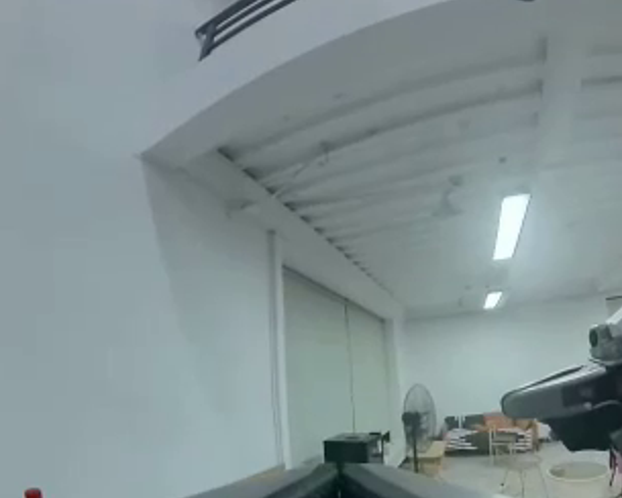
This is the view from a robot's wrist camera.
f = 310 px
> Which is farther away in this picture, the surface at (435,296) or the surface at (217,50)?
surface at (435,296)
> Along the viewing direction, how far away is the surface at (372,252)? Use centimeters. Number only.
336
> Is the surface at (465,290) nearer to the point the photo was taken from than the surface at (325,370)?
nope
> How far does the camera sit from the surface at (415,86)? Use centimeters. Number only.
149
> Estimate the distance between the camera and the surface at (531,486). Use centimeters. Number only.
235
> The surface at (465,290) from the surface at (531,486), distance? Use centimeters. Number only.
301
